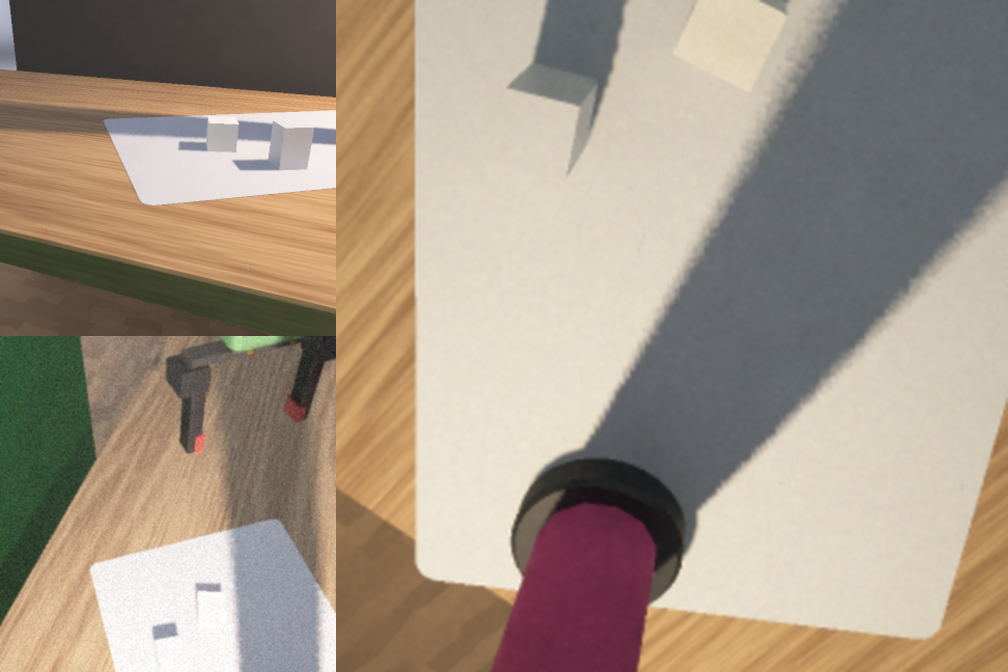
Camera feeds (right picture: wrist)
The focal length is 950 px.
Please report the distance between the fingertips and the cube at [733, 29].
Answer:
11.1 inches
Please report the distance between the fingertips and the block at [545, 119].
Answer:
11.1 inches
